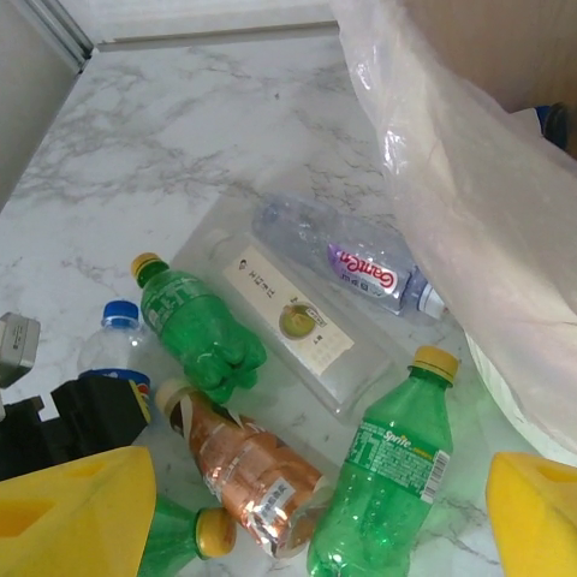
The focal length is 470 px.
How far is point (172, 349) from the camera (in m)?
0.37
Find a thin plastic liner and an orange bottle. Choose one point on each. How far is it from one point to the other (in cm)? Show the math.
Thin plastic liner: pixel (573, 283), depth ≈ 6.4 cm
Orange bottle: pixel (266, 486), depth ≈ 29.4 cm
Difference across the image ≈ 13.9 cm
Depth difference = 29.4 - 6.4 = 23.0 cm
Distance = √(difference across the image² + depth difference²) = √(13.9² + 23.0²) = 26.9 cm
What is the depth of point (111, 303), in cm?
40.5
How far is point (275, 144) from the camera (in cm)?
49.9
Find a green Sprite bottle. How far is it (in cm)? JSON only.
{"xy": [183, 535], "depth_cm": 31.7}
